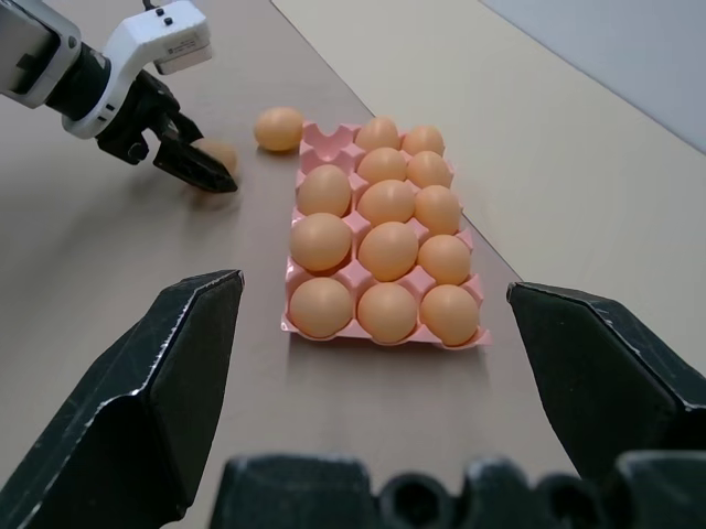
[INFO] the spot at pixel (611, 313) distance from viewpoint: 7.2 cm
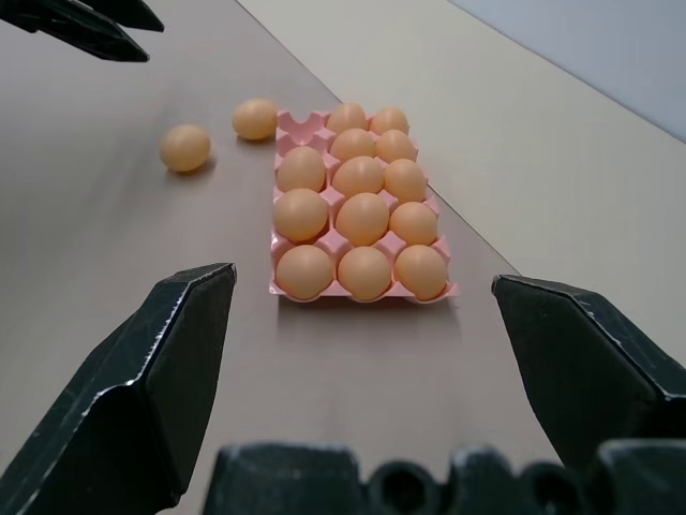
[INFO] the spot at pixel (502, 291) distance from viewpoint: 10.1 cm
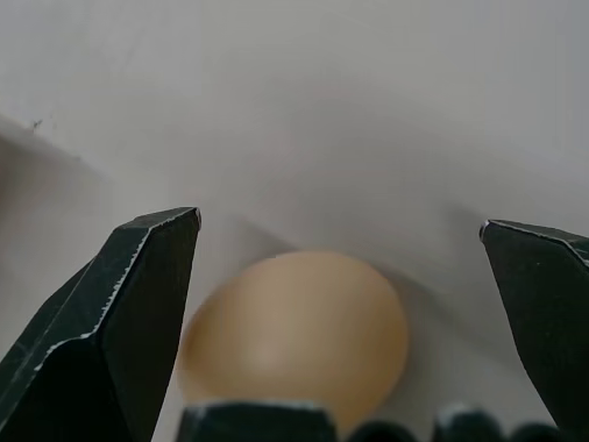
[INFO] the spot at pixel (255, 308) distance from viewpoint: 9.0 cm
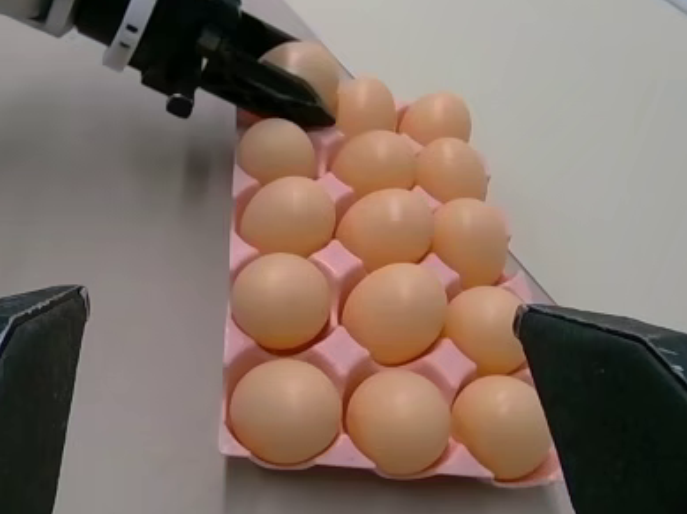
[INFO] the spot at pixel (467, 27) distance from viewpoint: 58.3 cm
